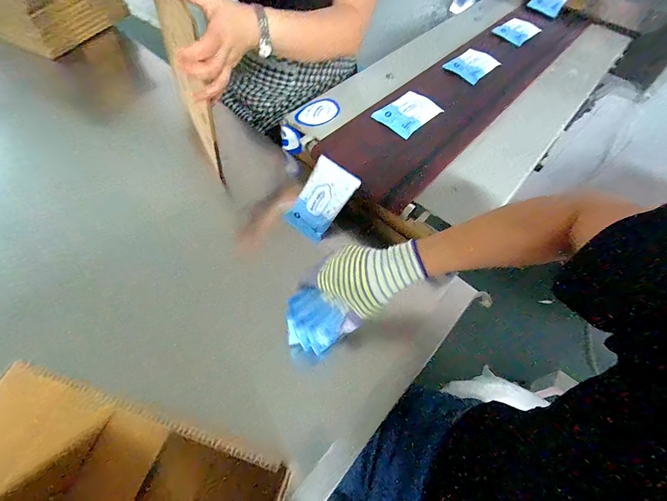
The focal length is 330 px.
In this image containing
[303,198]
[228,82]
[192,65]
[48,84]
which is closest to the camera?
[192,65]

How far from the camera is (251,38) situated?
1.751 feet

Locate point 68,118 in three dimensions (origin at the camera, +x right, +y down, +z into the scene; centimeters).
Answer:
(-86.5, -43.1, 107.1)

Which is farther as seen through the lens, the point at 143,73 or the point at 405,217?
the point at 143,73

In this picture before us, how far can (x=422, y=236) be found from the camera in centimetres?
58.7

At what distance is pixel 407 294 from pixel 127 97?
1159mm

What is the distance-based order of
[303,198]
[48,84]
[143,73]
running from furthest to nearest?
[143,73] > [48,84] > [303,198]

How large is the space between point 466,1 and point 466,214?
192.6 cm

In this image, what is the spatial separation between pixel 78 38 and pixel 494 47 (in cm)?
130.4

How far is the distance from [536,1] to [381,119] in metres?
1.30

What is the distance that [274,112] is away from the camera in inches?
35.03

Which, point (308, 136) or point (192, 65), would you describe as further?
point (308, 136)

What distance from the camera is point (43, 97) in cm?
101.5

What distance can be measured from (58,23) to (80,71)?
12.7 cm

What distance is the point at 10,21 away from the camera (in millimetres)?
870

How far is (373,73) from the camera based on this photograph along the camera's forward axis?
0.96m

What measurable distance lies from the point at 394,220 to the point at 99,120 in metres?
1.11

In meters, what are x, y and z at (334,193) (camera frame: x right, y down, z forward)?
(0.002, -0.099, 0.573)

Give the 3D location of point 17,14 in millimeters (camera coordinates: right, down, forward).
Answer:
(-832, -621, 864)

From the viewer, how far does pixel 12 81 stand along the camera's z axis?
3.205 ft

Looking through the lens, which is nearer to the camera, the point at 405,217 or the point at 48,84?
the point at 405,217

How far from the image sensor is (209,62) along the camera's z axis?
0.48m

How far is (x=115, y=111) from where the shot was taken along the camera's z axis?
3.691 feet
